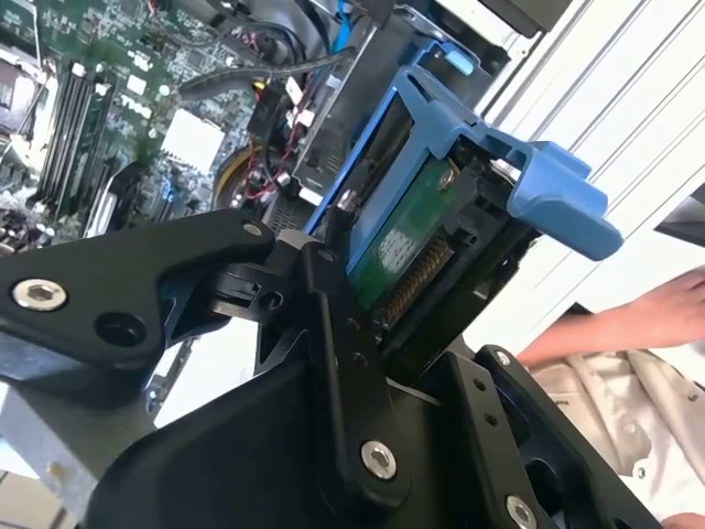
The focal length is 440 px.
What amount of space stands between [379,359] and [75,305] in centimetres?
5.3

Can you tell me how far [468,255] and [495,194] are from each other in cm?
1.4

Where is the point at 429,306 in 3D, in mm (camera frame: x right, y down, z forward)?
(18, 10, 101)

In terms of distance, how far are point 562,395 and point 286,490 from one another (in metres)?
0.741

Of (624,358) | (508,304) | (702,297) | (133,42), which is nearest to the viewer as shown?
(133,42)

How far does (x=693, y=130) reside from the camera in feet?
1.307

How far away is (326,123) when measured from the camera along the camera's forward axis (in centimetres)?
26.0

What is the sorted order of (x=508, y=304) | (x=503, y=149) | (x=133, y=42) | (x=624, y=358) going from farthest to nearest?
(x=624, y=358)
(x=508, y=304)
(x=133, y=42)
(x=503, y=149)

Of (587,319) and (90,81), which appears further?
(587,319)

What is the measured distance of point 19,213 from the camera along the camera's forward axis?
1.407ft

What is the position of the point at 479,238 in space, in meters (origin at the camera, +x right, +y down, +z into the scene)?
(0.027, -0.005, 0.093)

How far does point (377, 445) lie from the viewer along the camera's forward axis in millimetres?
67

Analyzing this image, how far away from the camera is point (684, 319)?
0.587m

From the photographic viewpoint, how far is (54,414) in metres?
0.062

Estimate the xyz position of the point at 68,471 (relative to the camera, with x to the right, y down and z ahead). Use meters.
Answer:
(-0.039, 0.029, 0.060)

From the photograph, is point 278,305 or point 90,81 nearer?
point 278,305

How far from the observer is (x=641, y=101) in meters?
0.387

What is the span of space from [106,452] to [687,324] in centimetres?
72.4

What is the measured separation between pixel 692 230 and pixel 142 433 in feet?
2.140

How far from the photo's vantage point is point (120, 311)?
69 mm

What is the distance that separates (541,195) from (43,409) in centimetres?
8.8

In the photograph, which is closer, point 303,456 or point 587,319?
point 303,456

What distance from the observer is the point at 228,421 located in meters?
0.067
